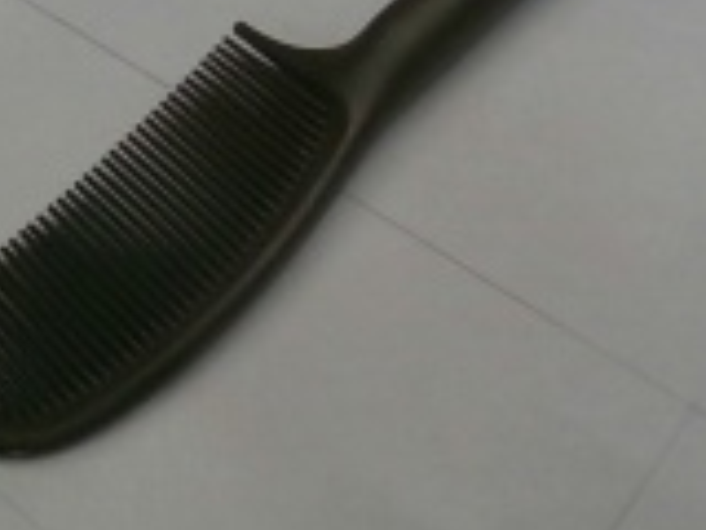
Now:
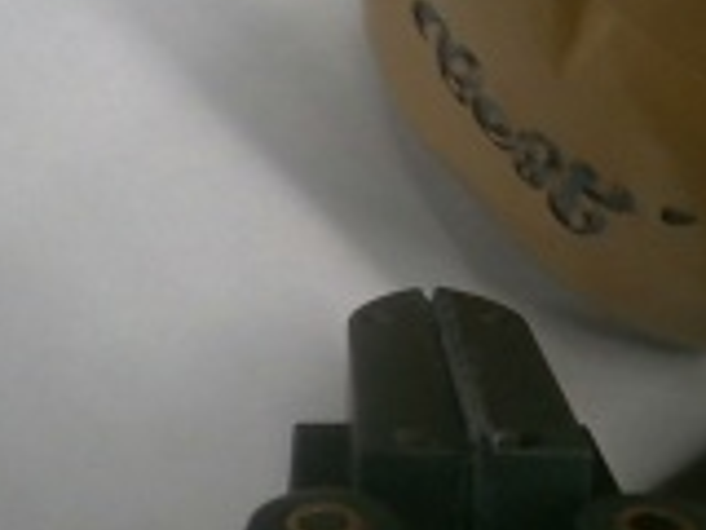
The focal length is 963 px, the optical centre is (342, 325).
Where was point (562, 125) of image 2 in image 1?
out of view
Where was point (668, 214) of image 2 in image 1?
out of view
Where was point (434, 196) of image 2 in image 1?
out of view
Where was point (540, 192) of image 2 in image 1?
out of view
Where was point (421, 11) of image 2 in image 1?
out of view
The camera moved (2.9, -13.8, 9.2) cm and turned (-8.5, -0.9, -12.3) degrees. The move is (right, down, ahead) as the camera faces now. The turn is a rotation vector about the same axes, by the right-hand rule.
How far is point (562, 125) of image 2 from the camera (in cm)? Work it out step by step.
Match in image 1: out of view, so can't triangulate
Depth by eye ≈ 9.3 cm
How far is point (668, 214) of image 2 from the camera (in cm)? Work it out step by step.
Match in image 1: out of view, so can't triangulate
Depth by eye ≈ 9.3 cm
